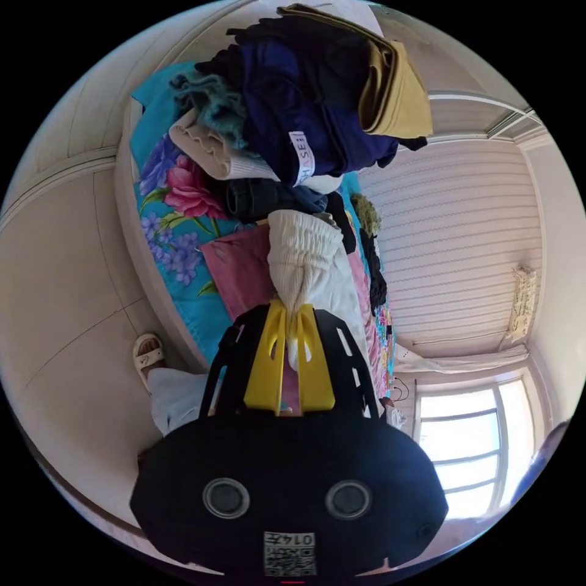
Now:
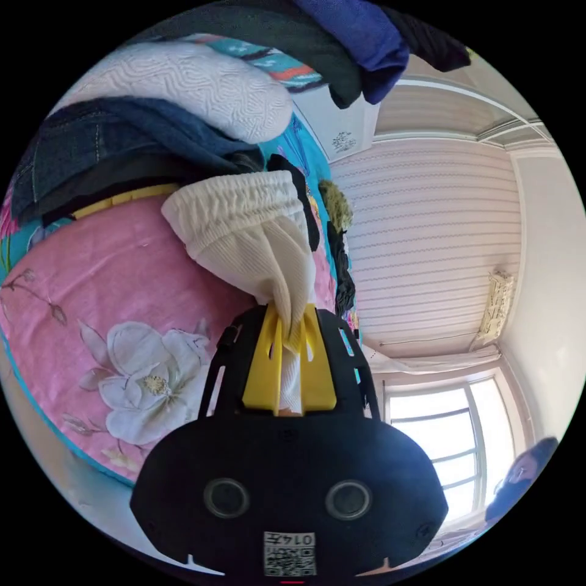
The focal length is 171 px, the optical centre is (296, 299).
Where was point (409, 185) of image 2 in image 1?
[431, 189]
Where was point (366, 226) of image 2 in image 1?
[395, 230]
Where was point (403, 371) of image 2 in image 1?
[434, 370]
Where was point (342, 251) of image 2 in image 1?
[373, 253]
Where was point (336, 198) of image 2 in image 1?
[365, 207]
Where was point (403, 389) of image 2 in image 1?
[434, 388]
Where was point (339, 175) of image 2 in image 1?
[368, 185]
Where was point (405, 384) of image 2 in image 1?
[436, 383]
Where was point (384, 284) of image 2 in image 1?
[415, 284]
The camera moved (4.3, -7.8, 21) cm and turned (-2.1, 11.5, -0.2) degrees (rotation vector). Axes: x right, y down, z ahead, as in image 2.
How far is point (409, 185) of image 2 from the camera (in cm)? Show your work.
In image 1: (431, 189)
Lens distortion: too large to triangulate
Depth: about 127.7 cm
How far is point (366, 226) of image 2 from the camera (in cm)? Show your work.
In image 1: (395, 230)
Lens distortion: too large to triangulate
Depth: about 165.6 cm
